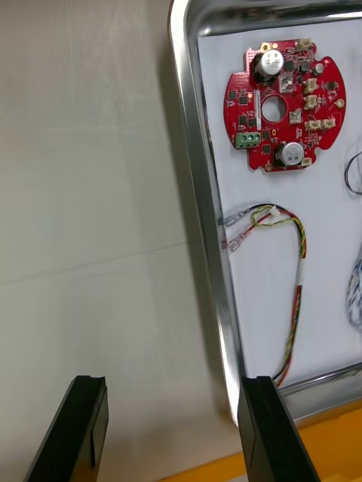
the green terminal block physical width ... 1.1 centimetres
viewer distance to the metal tray ... 19.8 centimetres
the red circuit board z distance from camera ... 23.2 centimetres
measured depth of the green terminal block ... 22.6 centimetres
